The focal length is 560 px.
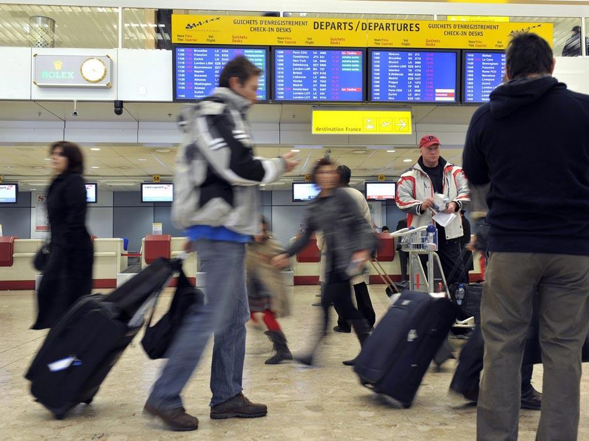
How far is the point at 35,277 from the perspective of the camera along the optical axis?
10.8 metres

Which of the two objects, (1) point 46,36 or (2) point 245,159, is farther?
(1) point 46,36

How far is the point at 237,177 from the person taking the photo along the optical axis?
227cm

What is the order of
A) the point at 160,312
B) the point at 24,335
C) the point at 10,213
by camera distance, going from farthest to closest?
the point at 10,213 > the point at 160,312 > the point at 24,335

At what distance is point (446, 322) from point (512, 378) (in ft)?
3.02

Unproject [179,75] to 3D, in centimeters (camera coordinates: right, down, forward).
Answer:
(-144, -182, 708)

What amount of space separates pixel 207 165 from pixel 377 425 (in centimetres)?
134

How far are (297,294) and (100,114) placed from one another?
4.12 m

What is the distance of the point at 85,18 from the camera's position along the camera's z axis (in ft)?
24.6

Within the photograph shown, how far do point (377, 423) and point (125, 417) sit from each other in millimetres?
1157

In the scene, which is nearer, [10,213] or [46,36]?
[46,36]

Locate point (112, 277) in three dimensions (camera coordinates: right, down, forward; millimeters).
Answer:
(-3490, 1094, 10879)

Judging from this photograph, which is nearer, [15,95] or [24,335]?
[24,335]

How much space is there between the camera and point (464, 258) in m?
5.13

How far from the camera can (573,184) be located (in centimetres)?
180

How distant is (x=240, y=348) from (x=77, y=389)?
2.37ft

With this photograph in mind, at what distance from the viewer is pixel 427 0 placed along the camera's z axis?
7481 mm

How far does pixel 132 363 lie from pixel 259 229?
188 cm

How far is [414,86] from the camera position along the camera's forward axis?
7209 millimetres

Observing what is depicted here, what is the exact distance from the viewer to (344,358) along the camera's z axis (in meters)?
4.01

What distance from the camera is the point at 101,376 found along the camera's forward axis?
259 cm

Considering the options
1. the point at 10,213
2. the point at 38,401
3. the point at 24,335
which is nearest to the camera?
the point at 38,401

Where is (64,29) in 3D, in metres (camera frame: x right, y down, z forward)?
(-3.05, -2.54, 7.54)
